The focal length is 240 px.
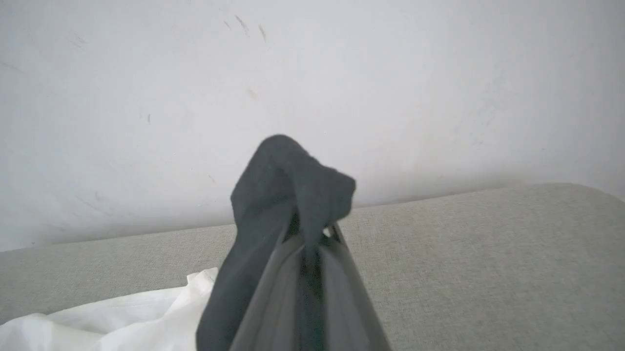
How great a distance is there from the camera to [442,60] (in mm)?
276

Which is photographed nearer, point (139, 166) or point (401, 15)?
point (401, 15)

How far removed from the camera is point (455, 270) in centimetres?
26.0

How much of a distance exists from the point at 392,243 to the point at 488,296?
10.6 cm

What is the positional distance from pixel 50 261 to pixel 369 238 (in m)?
0.502

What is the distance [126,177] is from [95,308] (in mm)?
194

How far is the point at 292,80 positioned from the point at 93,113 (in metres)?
0.258

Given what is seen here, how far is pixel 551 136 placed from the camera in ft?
1.244

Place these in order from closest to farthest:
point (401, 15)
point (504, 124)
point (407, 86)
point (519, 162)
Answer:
point (401, 15), point (407, 86), point (504, 124), point (519, 162)

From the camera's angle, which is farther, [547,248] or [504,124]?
[504,124]

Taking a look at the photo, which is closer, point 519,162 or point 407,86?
point 407,86

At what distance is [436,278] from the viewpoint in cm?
25.7

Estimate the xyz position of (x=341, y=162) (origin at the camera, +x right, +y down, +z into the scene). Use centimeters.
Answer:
(5.0, -2.2, 39.1)

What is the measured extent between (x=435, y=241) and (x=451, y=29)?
0.790 ft

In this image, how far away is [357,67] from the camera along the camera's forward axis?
0.277m

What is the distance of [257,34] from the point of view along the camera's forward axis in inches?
9.60

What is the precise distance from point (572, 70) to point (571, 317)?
0.984ft

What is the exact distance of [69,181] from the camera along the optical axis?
0.385 meters

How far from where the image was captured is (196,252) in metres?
0.334

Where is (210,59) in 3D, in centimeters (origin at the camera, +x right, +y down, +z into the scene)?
(-10.9, -12.6, 25.9)

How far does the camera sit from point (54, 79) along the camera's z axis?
25.9cm

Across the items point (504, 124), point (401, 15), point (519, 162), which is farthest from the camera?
point (519, 162)

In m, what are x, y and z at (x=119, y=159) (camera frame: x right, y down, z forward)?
(-0.288, -0.025, 0.357)
